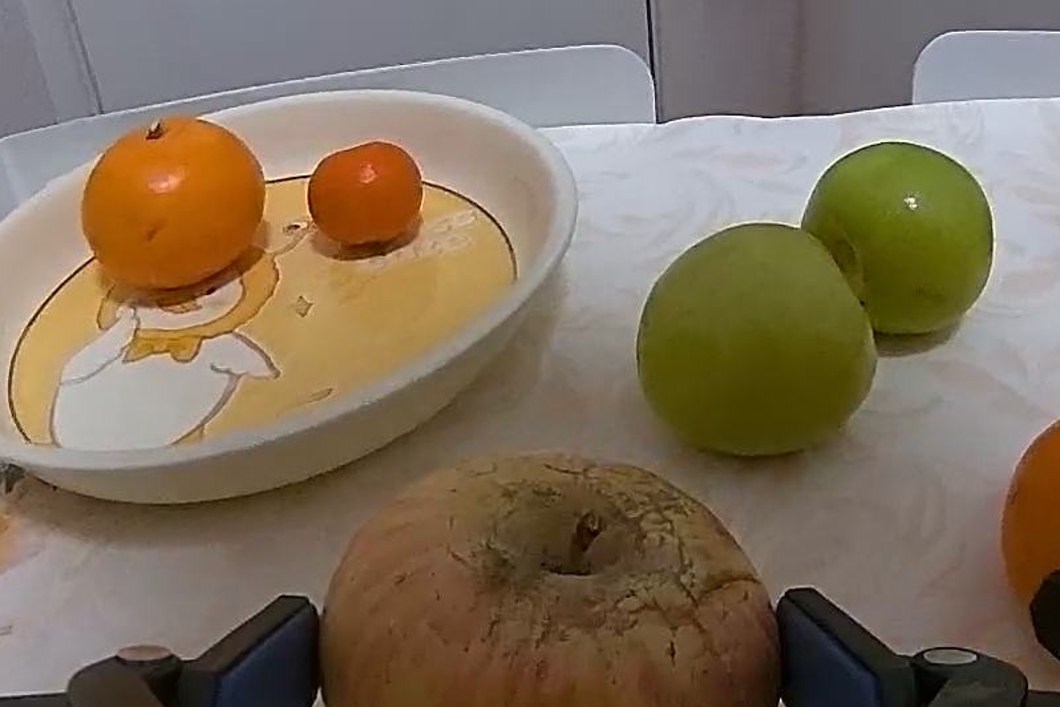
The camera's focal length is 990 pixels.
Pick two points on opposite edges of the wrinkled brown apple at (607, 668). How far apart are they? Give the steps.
Actual size ≈ 6.4 cm
Opposite edges: (320, 668), (779, 668)
Size in the image = 779 − 320 = 459 px
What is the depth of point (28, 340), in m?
0.291
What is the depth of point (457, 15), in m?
1.206
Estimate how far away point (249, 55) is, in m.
1.223
